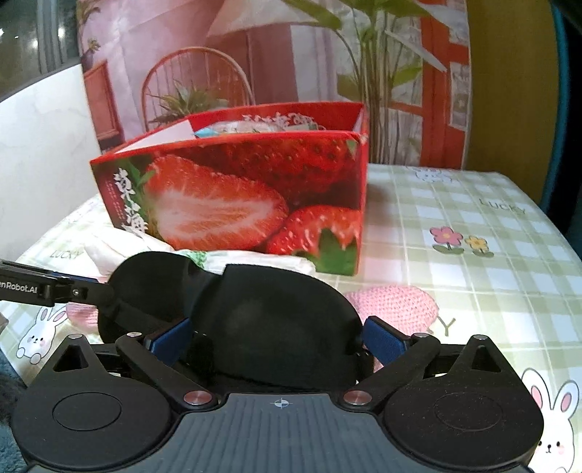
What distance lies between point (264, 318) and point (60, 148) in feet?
4.220

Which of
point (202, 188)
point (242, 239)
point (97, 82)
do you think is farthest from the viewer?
point (97, 82)

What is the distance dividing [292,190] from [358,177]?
0.053m

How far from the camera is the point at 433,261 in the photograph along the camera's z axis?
24.3 cm

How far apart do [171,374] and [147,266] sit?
0.174m

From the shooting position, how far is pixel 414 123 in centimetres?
48.4

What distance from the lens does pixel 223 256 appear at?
9.55 inches

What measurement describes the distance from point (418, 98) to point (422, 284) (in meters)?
0.454

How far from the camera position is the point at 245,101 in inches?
23.95

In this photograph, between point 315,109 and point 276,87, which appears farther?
point 276,87

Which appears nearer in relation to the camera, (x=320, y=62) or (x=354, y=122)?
(x=354, y=122)

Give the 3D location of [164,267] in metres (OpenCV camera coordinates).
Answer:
(-0.093, 0.011, 0.210)

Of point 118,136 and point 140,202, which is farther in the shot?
point 118,136

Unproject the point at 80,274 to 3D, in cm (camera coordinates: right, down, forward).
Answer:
(-27.1, 2.8, 29.9)

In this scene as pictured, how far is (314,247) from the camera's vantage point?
23.6cm

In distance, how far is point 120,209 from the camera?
0.289 m

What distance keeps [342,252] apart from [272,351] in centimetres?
11.4

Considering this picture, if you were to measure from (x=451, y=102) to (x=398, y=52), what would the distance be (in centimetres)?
15.3

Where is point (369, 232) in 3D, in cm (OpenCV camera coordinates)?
(10.6, -2.5, 30.0)

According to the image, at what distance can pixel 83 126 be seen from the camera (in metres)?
0.886

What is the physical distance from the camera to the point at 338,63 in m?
0.473

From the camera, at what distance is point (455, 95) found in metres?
0.407

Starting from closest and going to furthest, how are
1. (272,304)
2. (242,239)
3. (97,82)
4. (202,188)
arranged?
(272,304)
(202,188)
(242,239)
(97,82)
